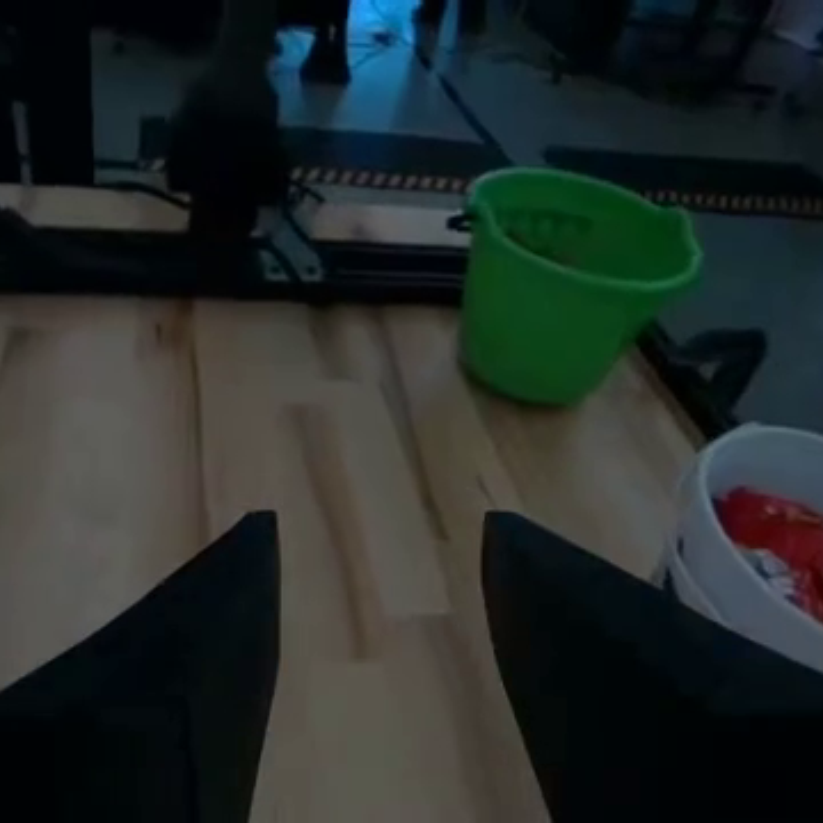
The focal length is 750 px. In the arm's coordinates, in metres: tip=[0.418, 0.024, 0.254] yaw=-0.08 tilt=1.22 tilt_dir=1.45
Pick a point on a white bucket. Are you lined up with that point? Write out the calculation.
White bucket: at (792, 465)
Where the gripper would land, going straight down: below the image
Error right in the image ≈ 0.267 m
Error up in the image ≈ 0.215 m
Image right, in the arm's axes = (cos(yaw), sin(yaw)) = (cos(-0.08), sin(-0.08)) = (0.997, -0.080)
Image up, in the arm's axes = (-sin(yaw), cos(yaw)) = (0.080, 0.997)
Move = error right · image right + error up · image up = 0.267 · (0.997, -0.080) + 0.215 · (0.080, 0.997) = (0.283, 0.193) m
Target = tip + move = (0.418, 0.024) + (0.283, 0.193) = (0.701, 0.217) m
Length of the move = √(0.283² + 0.193²) = 0.343 m
Lined up (within 0.02 m)? 0.343 ≥ 0.02, so no
